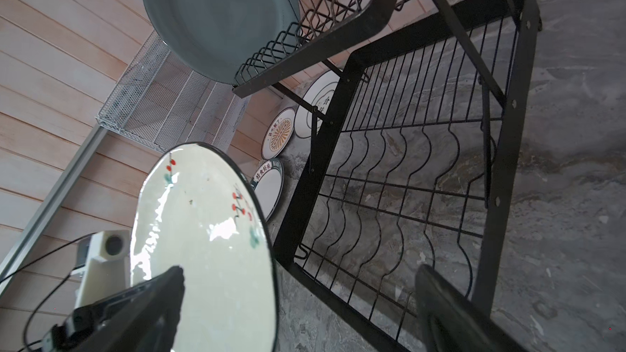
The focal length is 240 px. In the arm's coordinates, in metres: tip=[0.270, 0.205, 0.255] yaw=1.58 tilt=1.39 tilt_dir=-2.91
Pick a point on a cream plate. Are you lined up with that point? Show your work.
Cream plate: at (198, 227)
Going straight down, the gripper lands at: (510, 349)
Error right in the image: about -0.129 m
Error up in the image: about 0.073 m
Image right, in the arm's axes = (cos(yaw), sin(yaw)) = (cos(1.58), sin(1.58)) = (-0.009, 1.000)
Image up, in the arm's axes = (-sin(yaw), cos(yaw)) = (-1.000, -0.009)
Move = error right * image right + error up * image up = -0.129 * (-0.009, 1.000) + 0.073 * (-1.000, -0.009) = (-0.072, -0.130) m
Goal = tip + move = (0.270, 0.205) + (-0.072, -0.130) = (0.198, 0.075) m
Distance to move = sqrt((-0.072)^2 + (-0.130)^2) = 0.149 m
Lined up (within 0.02 m)? 0.149 >= 0.02, so no
